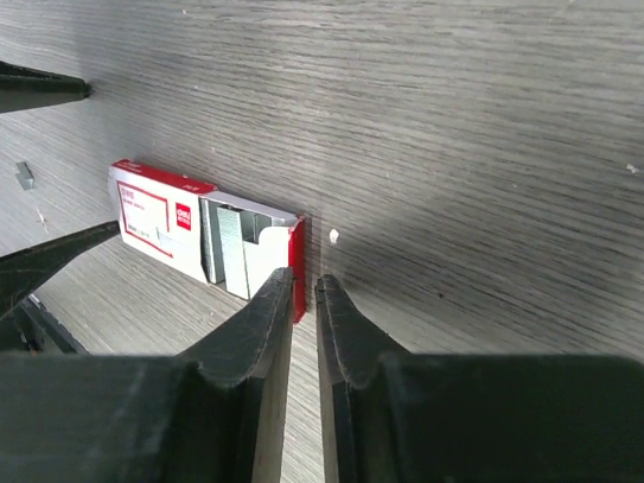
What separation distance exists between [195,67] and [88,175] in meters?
0.128

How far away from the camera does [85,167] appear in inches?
10.05

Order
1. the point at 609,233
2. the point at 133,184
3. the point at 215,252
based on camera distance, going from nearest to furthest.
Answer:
the point at 609,233, the point at 215,252, the point at 133,184

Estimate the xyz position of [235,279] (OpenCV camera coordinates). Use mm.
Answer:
(-32, 14, 171)

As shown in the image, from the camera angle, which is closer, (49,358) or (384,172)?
(49,358)

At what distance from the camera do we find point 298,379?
18.6 cm

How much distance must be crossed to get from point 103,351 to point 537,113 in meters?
0.331

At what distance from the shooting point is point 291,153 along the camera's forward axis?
14.9 centimetres

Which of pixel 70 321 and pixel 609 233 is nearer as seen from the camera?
pixel 609 233

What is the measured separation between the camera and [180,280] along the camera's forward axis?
22.4 centimetres

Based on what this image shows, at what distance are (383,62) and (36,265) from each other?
5.95 inches

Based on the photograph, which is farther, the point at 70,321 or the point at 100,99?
the point at 70,321

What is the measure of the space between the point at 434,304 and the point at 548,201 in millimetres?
43

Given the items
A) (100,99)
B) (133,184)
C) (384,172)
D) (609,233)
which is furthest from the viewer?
(100,99)

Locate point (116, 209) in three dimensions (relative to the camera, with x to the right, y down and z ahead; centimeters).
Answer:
(-9.6, -1.5, 21.4)

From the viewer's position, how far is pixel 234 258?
0.548ft

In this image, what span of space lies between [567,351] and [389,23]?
90mm

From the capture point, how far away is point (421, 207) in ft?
0.407

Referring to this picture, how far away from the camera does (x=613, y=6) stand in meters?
0.084

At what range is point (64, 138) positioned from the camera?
10.33 inches

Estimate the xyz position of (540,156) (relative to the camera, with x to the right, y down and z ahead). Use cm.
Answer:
(4.7, -1.9, 10.1)

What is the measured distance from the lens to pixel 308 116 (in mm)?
139

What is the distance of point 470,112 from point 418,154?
17mm
